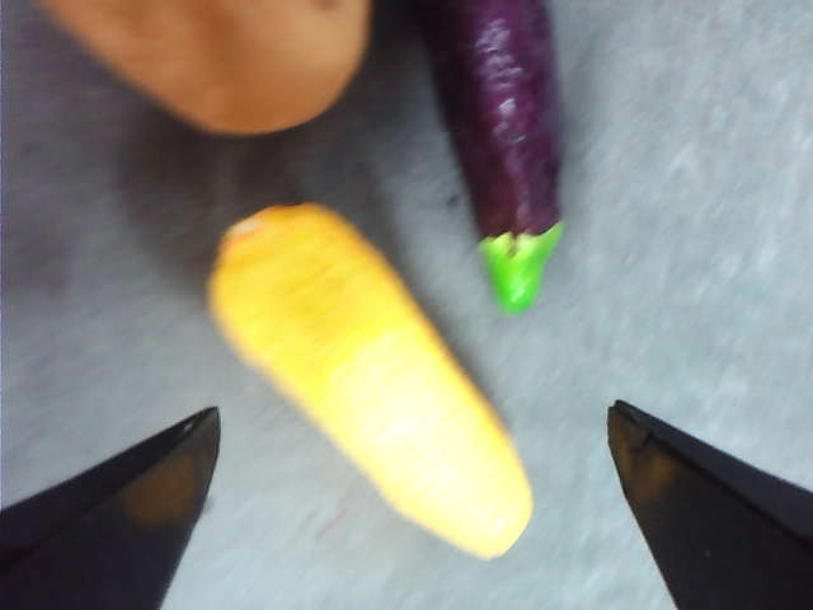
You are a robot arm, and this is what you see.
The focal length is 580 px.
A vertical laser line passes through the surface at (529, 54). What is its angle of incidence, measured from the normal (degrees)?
Around 9 deg.
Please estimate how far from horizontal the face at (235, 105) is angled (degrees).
Around 55 deg.
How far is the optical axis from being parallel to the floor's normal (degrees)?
Around 21 deg.
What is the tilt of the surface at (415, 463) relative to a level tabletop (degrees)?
Around 15 deg.
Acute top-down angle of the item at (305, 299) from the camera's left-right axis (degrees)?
Around 50 deg.
